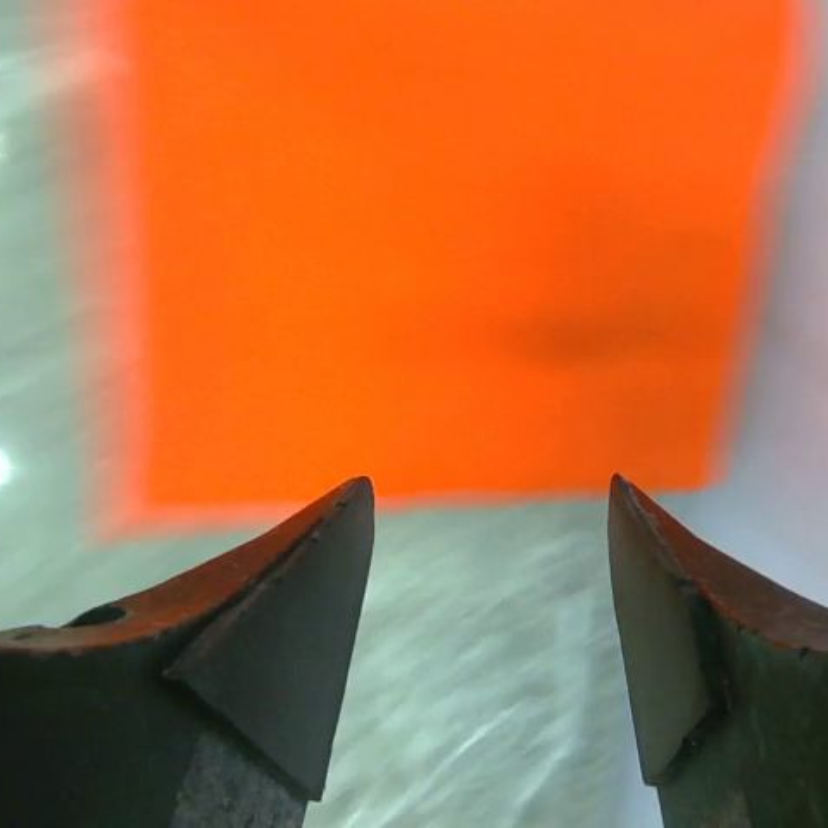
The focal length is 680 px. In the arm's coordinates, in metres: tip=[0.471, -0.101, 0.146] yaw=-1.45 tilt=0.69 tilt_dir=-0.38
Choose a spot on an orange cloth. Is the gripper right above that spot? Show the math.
Orange cloth: pixel (442, 233)
Going straight down, the gripper lands at: (383, 374)
Error right in the picture ≈ 0.024 m
Error up in the picture ≈ 0.052 m
Picture right, in the arm's axes = (cos(yaw), sin(yaw)) = (cos(-1.45), sin(-1.45)) = (0.121, -0.993)
Picture up, in the arm's axes = (-sin(yaw), cos(yaw)) = (0.993, 0.121)
Move = error right * picture right + error up * picture up = 0.024 * (0.121, -0.993) + 0.052 * (0.993, 0.121) = (0.055, -0.018) m
Goal = tip + move = (0.471, -0.101) + (0.055, -0.018) = (0.526, -0.119) m
Length of the move = sqrt(0.055^2 + (-0.018)^2) = 0.058 m
Lined up (within 0.02 m)? 0.058 >= 0.02, so no
